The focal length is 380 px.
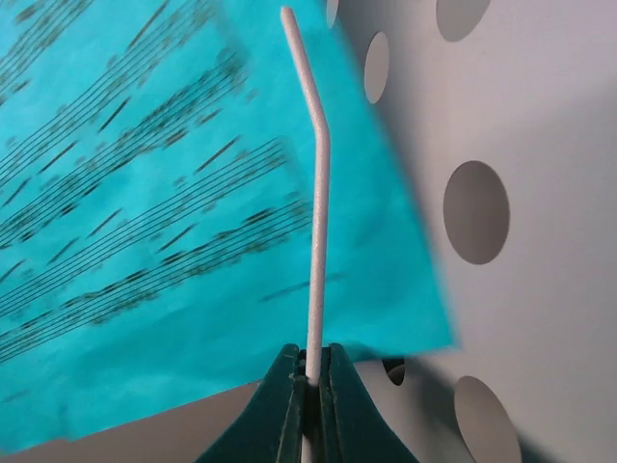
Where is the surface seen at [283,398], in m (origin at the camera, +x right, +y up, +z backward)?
(-0.004, -0.030, -0.066)

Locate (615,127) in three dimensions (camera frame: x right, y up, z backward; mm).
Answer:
(43, 14, -52)

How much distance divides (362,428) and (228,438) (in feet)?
0.065

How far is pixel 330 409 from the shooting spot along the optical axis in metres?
0.066

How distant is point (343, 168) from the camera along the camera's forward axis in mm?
99

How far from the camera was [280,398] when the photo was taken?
0.215 feet

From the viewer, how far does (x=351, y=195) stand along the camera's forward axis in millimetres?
99

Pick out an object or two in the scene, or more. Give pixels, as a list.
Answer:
- cyan page (145,241)

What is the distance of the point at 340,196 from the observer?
100 millimetres

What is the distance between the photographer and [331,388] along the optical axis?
70 mm

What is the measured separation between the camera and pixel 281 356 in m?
0.086

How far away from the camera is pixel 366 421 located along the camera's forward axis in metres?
0.059
